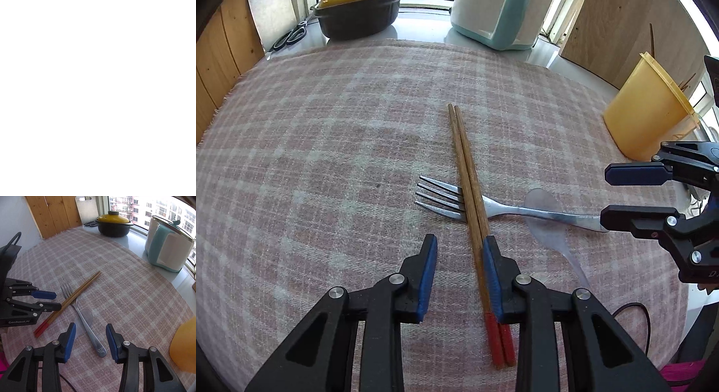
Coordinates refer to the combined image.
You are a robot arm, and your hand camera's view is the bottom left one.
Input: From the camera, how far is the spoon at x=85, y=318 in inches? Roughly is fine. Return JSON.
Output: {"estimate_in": 7}
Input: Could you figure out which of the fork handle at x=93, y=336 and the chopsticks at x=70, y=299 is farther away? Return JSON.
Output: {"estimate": "chopsticks"}
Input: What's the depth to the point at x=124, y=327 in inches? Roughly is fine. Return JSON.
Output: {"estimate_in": 7}
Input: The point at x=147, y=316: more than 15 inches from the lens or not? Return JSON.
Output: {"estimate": false}
